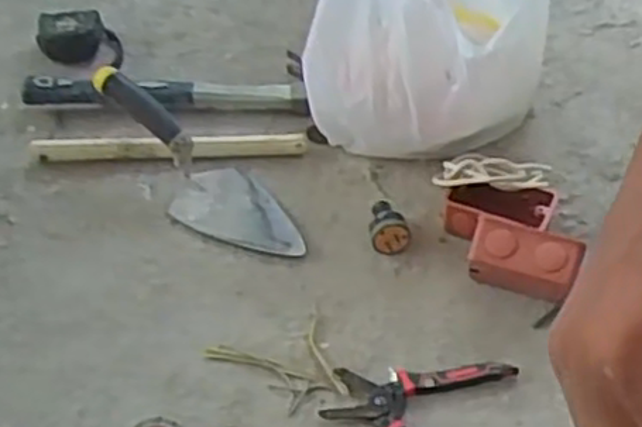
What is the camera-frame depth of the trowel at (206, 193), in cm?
90.4
